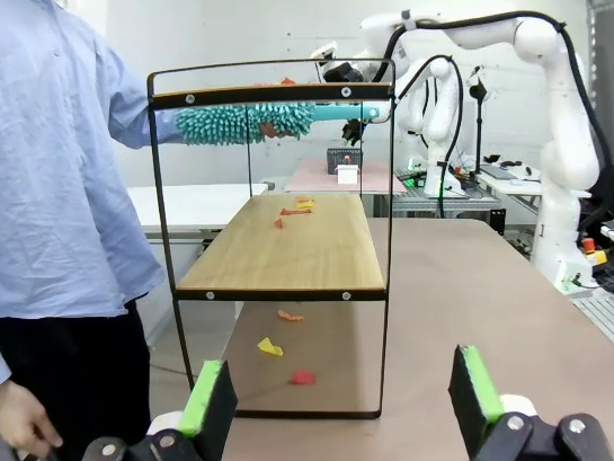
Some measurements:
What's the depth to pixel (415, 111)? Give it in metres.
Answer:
Its depth is about 2.701m.
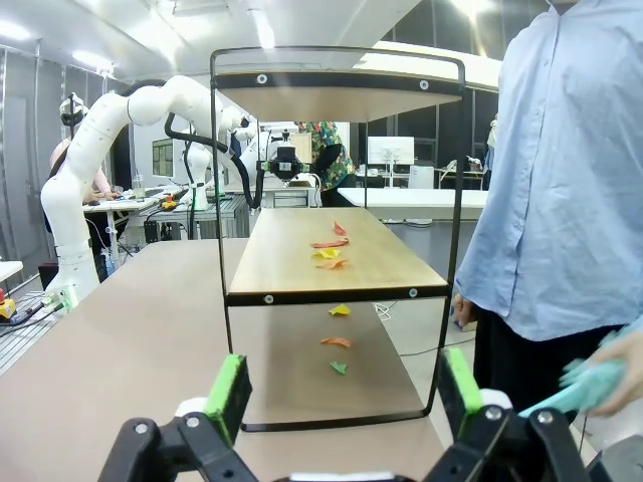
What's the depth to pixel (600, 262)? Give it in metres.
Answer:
Its depth is about 0.378m.
